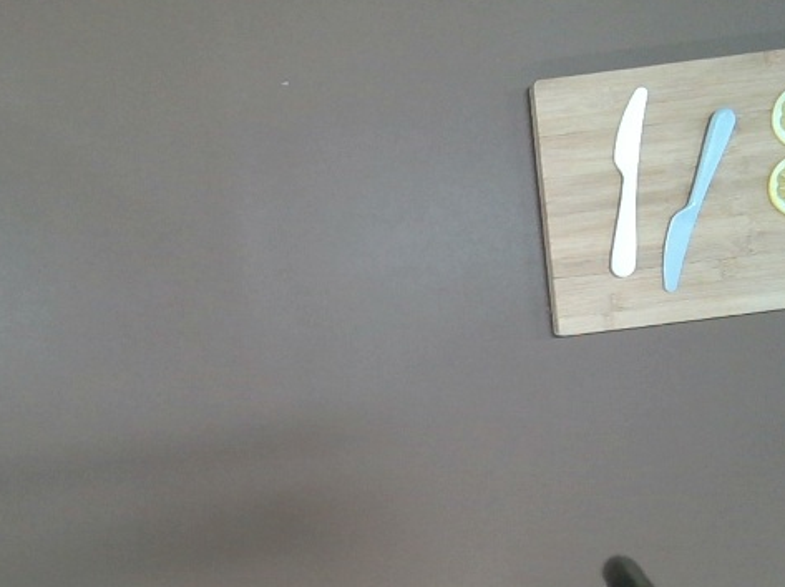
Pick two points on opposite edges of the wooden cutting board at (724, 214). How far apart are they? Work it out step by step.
True span ≈ 23.8 cm
Opposite edges: (705, 60), (737, 314)
Apparent span = √((737 - 705)² + (314 - 60)²) = 256 px
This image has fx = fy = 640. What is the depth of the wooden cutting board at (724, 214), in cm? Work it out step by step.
Distance from the camera = focal length · true span / apparent span = 640 · 23.8 / 256 = 59.5 cm
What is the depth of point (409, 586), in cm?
64.5
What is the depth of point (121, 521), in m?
0.64
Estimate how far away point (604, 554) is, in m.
0.64
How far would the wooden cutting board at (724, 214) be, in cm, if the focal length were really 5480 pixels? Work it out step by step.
Distance from the camera = focal length · true span / apparent span = 5480 · 23.8 / 256 = 509.5 cm
